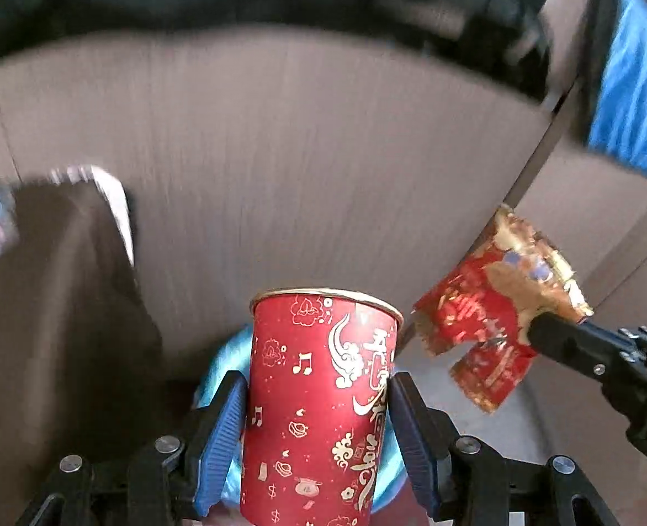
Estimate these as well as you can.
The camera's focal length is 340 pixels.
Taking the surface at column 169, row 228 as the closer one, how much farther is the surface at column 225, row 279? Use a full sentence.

Taking the surface at column 169, row 228 as the reference, the surface at column 225, row 279 is farther away by 7.3 centimetres.

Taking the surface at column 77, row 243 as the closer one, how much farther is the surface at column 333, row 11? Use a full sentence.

Taking the surface at column 77, row 243 as the reference, the surface at column 333, row 11 is farther away by 2.7 centimetres.

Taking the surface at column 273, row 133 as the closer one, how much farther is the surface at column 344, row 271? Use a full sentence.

Taking the surface at column 273, row 133 as the reference, the surface at column 344, row 271 is farther away by 14.6 centimetres.

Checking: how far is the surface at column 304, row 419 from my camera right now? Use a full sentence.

The depth of the surface at column 304, row 419 is 9.5 centimetres.

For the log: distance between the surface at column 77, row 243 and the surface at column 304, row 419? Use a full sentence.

The segment joining the surface at column 77, row 243 and the surface at column 304, row 419 has a length of 15.1 centimetres.

